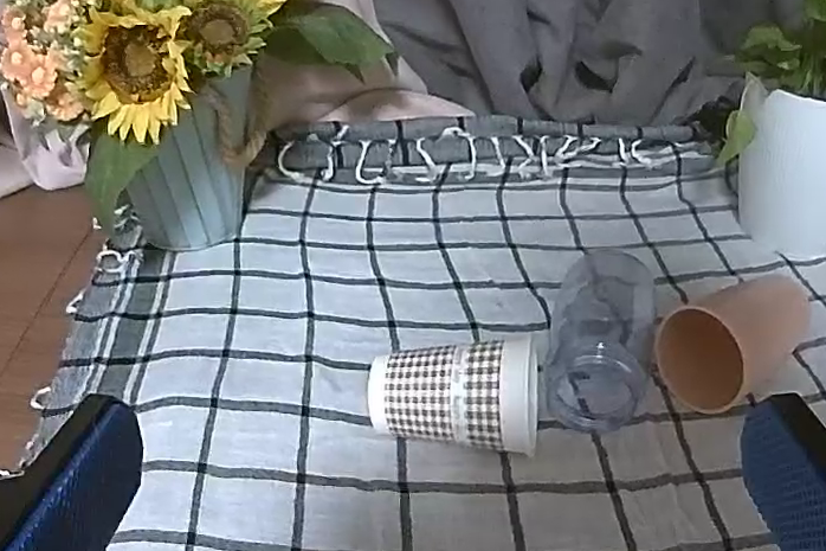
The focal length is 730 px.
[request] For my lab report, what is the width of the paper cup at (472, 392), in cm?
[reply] 5.6 cm.
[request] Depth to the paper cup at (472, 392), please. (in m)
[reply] 0.397 m.
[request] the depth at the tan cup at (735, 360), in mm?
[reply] 455 mm.
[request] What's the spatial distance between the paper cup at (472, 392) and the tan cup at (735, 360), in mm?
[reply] 190 mm.
